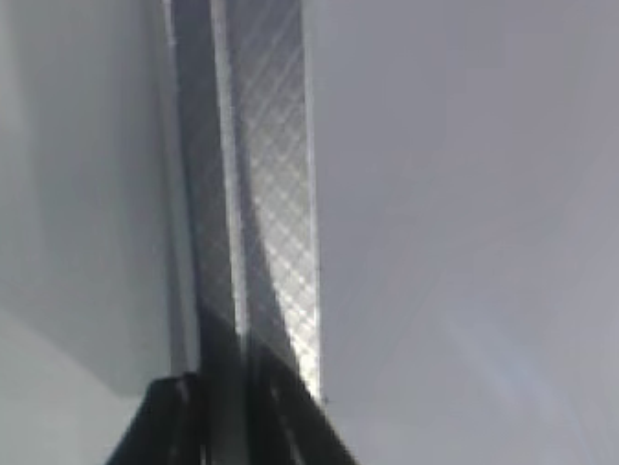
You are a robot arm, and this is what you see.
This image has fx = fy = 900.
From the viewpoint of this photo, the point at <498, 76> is 11 cm away.
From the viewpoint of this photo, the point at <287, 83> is 10 cm away.
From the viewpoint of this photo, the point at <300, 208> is 11 cm away.
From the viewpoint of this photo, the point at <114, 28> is 10 cm away.
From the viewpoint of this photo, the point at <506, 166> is 12 cm away.
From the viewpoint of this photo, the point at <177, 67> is 10 cm away.
